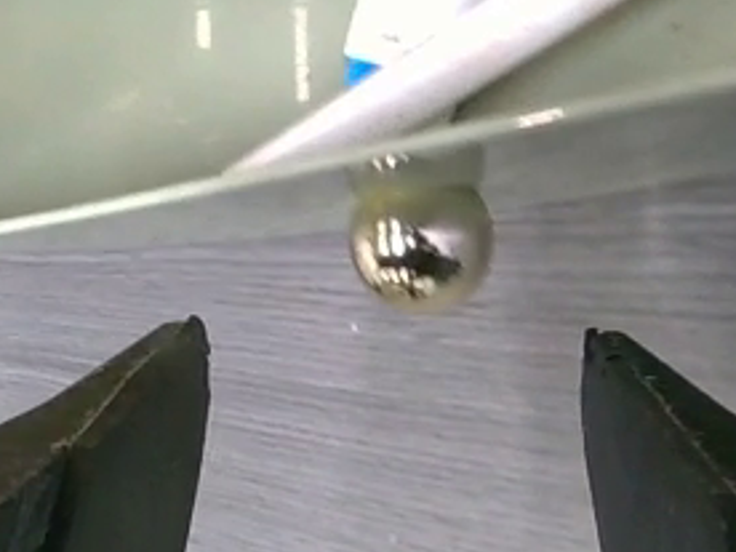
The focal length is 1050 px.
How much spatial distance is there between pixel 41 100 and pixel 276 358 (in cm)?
8.5

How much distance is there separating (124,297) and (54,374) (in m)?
0.041

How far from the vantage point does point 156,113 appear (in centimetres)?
23.0

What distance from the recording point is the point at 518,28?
16.9 centimetres

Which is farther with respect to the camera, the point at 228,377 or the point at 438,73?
the point at 228,377

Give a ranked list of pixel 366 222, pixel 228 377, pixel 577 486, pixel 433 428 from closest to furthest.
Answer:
pixel 366 222
pixel 577 486
pixel 433 428
pixel 228 377

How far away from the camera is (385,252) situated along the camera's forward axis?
0.159 m

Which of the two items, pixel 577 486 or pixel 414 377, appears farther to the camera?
pixel 414 377

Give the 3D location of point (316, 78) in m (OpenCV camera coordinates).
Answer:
(-0.011, -0.042, 0.222)

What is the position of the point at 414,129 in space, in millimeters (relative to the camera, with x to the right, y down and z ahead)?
(9, -27, 189)

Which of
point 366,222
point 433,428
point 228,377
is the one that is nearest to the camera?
point 366,222

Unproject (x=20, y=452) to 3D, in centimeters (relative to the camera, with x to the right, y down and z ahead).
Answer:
(-3.2, 1.6, 9.9)

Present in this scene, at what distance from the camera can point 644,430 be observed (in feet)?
0.372

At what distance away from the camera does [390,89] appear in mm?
184

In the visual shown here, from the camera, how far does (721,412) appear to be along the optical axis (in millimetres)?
111

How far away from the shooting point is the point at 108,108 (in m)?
0.226

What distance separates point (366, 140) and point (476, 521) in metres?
0.089

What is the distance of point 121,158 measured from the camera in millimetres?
228

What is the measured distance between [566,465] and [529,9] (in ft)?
0.312

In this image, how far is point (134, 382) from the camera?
121 millimetres

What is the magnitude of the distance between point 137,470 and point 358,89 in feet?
0.306

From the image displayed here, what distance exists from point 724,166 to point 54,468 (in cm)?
11.2

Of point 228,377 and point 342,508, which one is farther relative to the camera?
point 228,377
